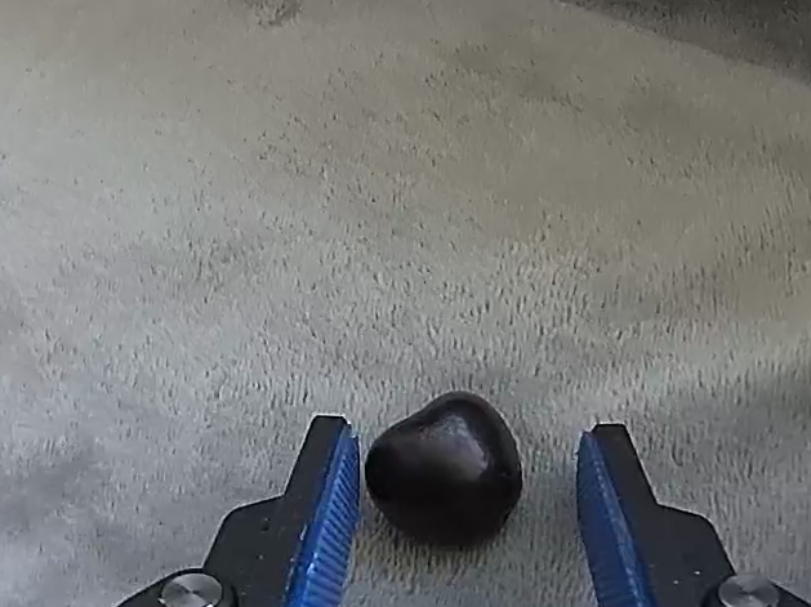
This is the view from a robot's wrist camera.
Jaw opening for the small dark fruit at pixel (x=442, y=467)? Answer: Best guess: 2.4 centimetres.
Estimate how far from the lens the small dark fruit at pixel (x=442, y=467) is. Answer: 11.9 centimetres, roughly.
